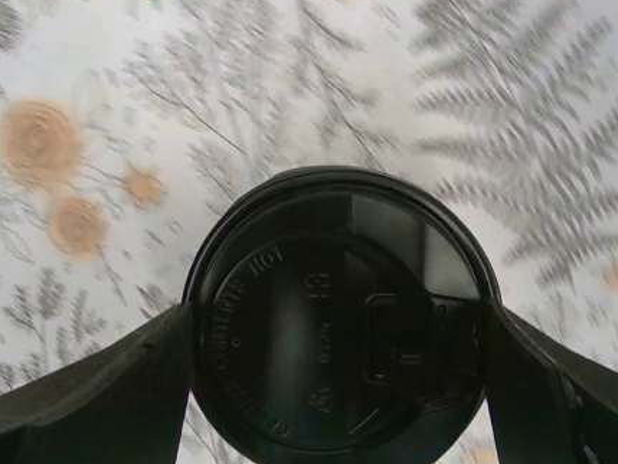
Between the round black lid at 317,310 and the spot at 170,198, the one that lies farther from the camera is the spot at 170,198.
The camera sees the spot at 202,19 at a depth of 10.2 inches.
The estimated depth of the spot at 337,123 from the camera is 10.1 inches.
